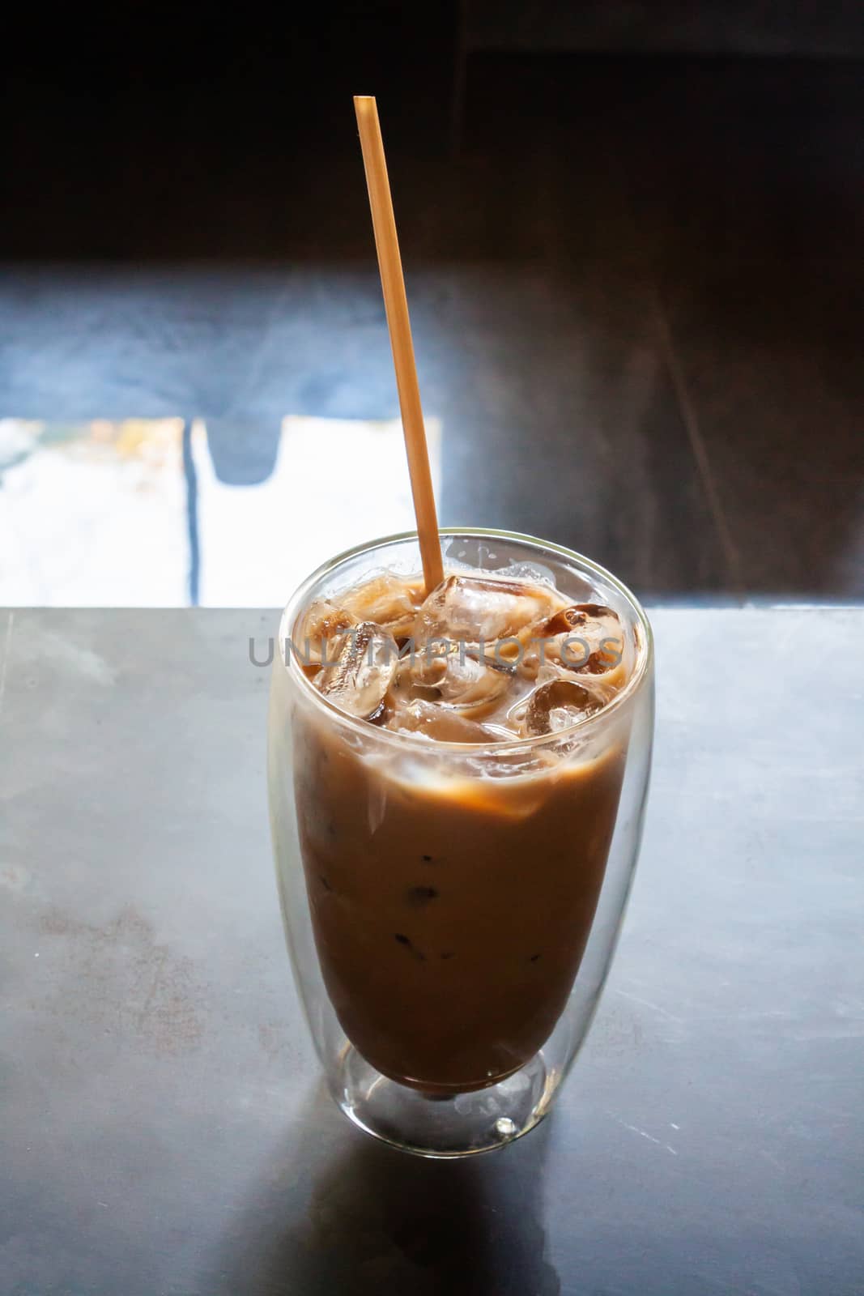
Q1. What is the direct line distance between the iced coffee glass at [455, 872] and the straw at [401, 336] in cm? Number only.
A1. 12.4

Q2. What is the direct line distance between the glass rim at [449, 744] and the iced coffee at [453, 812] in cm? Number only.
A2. 1.7

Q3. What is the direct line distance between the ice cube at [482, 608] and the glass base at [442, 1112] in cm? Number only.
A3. 13.8

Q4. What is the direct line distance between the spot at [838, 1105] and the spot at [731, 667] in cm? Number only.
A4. 17.2

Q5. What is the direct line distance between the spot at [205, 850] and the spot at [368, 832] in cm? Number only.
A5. 12.7

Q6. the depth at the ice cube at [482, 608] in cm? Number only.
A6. 45.5

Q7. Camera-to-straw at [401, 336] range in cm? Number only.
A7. 43.2

